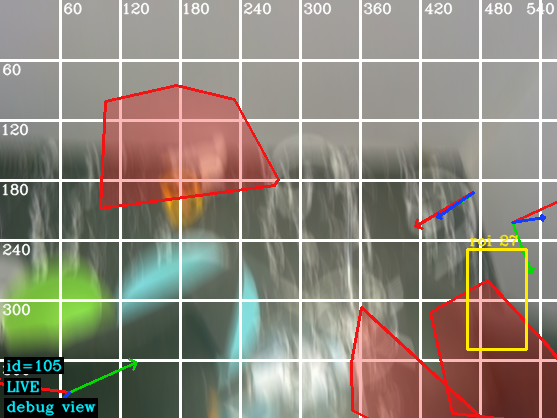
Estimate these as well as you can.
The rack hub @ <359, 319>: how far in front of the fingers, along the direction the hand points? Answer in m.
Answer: 0.154
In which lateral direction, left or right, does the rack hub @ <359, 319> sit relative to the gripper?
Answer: right
